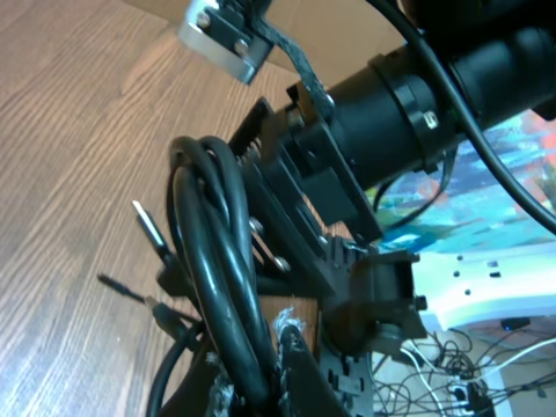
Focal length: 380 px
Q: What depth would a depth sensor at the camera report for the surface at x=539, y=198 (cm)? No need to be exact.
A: 103
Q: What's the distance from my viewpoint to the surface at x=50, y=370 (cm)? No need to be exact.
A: 36
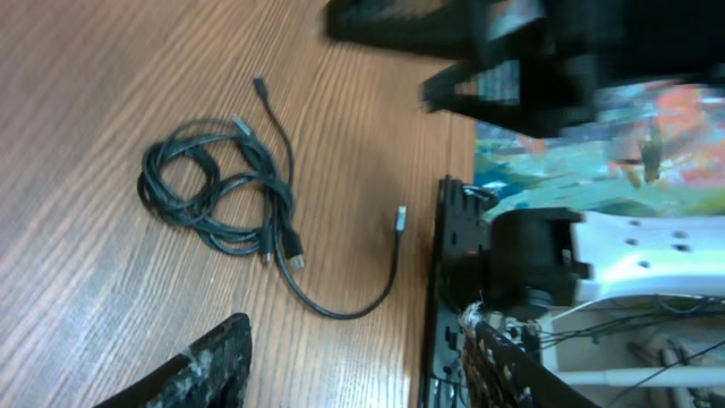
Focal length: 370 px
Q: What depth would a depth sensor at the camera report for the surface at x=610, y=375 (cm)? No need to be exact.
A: 131
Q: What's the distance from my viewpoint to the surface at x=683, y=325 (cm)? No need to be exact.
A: 103
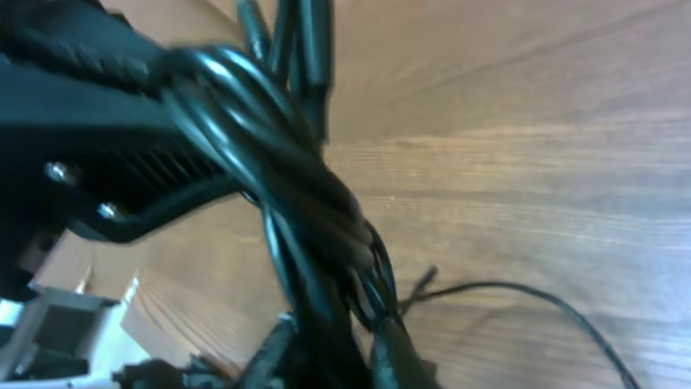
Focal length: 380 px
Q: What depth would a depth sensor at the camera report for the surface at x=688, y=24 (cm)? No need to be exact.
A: 32
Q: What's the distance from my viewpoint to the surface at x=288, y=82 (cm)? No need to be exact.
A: 9
